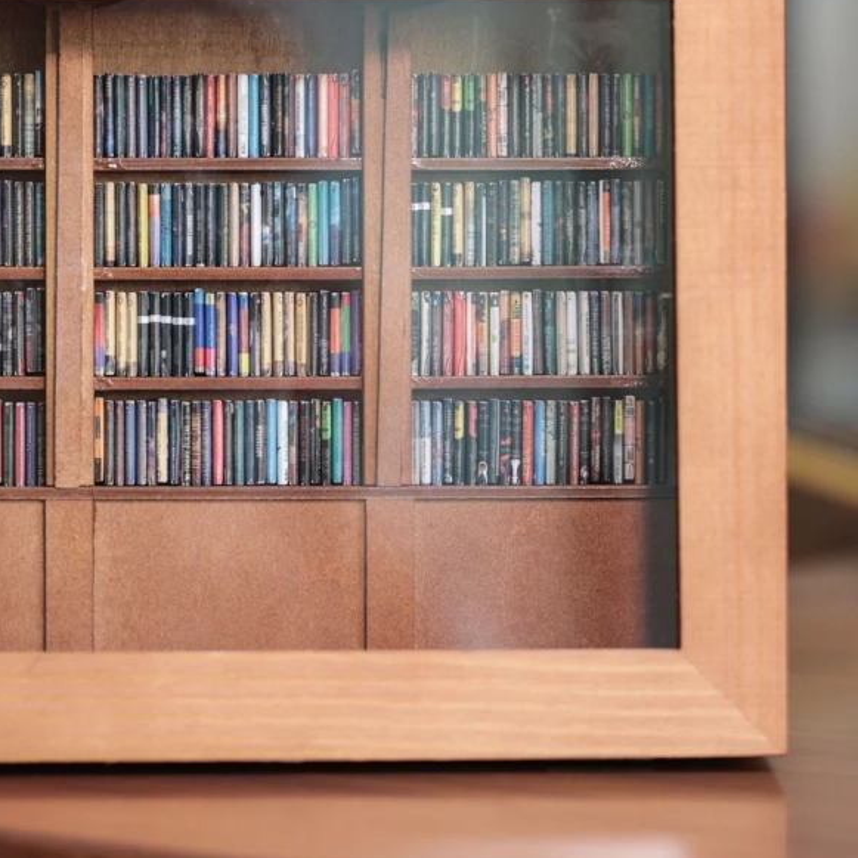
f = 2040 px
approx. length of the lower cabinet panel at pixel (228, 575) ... 4.9 centimeters
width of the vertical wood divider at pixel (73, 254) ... 0.7 centimeters
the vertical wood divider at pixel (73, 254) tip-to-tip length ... 8.9 centimeters
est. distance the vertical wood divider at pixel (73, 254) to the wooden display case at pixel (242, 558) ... 6.5 centimeters
